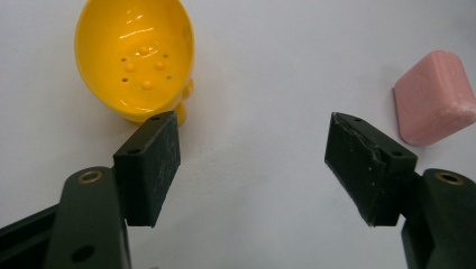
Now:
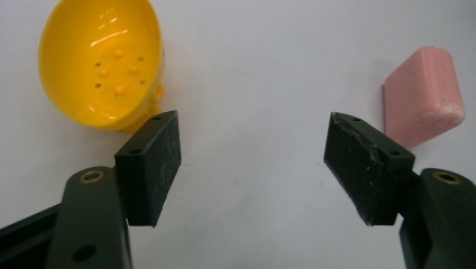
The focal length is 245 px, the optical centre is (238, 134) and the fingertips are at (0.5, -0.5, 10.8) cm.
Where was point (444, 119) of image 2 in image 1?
[460, 116]
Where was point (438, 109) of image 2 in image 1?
[455, 107]
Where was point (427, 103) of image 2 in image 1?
[443, 102]
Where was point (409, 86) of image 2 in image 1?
[423, 87]
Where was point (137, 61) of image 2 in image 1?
[162, 57]
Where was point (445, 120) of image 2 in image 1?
[461, 117]
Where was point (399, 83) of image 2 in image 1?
[411, 85]
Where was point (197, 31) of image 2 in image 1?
[215, 33]
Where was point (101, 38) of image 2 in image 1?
[127, 34]
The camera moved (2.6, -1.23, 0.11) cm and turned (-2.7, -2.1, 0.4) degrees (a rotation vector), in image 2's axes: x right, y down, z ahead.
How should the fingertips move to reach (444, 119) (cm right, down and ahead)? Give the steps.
Match in image 1: (460, 116)
Lens distortion: small
With the camera's turn undone = (460, 116) rotated by (2.7, 2.1, -0.4) degrees = (478, 102)
Shift in x = 478 - 444 = 34 px
Pixels from centre = 478 - 238 = 240 px
Depth = (focal length * move right - pixels from centre * move ahead) / shift = (245 * 2.6 - 240 * 0.11) / 34 = (637 - 26.4) / 34 = 610.6 / 34 = 18.0 cm
Right of the camera: about 15.3 cm
Down from the camera: about -1.1 cm
Offset = (right, down, depth) - fingertips = (15.3, -1.1, 18.0) - (0.5, -0.5, 10.8) = (14.8, -0.6, 7.2) cm
Between the fingers? no
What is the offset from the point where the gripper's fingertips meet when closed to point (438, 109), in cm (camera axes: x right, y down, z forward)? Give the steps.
Match in image 1: (455, 107)
Lens distortion: small
With the camera's turn undone = (455, 107) rotated by (2.7, 2.1, -0.4) degrees = (473, 92)
Shift in x = 473 - 438 = 35 px
Pixels from centre = 473 - 238 = 235 px
Depth = (focal length * move right - pixels from centre * move ahead) / shift = (245 * 2.6 - 235 * 0.11) / 35 = (637 - 25.85) / 35 = 611.15 / 35 = 17.5 cm
Right of the camera: about 14.5 cm
Down from the camera: about -1.8 cm
Offset = (right, down, depth) - fingertips = (14.5, -1.8, 17.5) - (0.5, -0.5, 10.8) = (14.0, -1.3, 6.7) cm
Between the fingers? no
